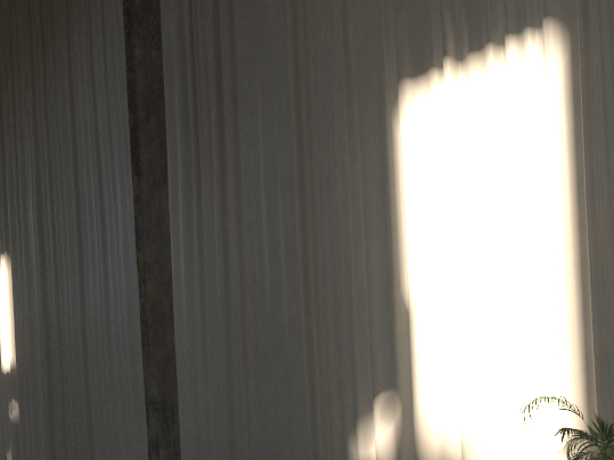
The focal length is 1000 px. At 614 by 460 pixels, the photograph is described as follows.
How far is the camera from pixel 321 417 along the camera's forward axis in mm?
10359

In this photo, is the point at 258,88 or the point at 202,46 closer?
the point at 258,88

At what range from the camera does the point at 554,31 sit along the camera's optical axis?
28.3 feet

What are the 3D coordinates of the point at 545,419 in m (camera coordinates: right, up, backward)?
(1.94, -1.54, -8.24)

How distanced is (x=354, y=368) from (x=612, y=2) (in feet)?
12.8

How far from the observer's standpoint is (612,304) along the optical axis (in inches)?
312

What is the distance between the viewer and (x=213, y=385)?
39.0 feet

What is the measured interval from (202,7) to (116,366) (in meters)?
4.81

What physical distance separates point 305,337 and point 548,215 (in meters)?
3.12

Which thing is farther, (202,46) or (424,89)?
(202,46)

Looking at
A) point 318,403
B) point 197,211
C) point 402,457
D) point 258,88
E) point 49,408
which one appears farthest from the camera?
point 49,408

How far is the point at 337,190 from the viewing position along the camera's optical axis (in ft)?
34.3

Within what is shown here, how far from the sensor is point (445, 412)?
9.06 m

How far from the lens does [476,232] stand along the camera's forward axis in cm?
905

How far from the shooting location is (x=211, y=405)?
39.4 feet

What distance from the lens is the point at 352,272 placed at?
10.1 meters

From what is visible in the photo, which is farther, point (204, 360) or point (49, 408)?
point (49, 408)

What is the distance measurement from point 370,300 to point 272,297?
1596 millimetres

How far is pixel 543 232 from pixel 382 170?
2.03 m

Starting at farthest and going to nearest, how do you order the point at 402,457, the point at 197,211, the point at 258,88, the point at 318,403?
1. the point at 197,211
2. the point at 258,88
3. the point at 318,403
4. the point at 402,457

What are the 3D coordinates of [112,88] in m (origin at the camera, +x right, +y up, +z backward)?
(-2.69, 1.93, -14.26)

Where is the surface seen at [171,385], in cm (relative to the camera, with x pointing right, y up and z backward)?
(-177, -201, -1301)

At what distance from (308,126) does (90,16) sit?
546cm
